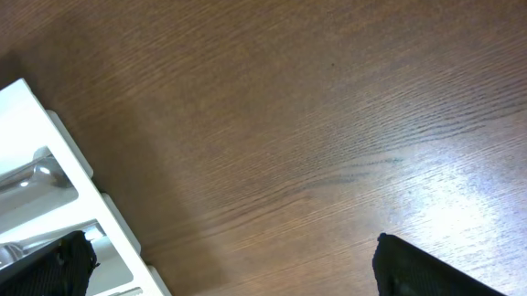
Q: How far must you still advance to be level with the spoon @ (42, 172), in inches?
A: 8.8 inches.
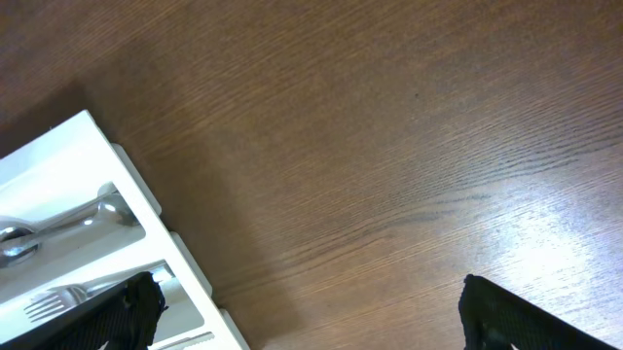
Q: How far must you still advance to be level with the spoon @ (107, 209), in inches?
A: 8.8 inches.
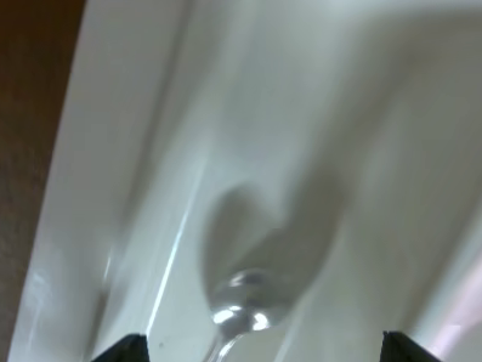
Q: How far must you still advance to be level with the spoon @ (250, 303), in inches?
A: 1.8 inches.
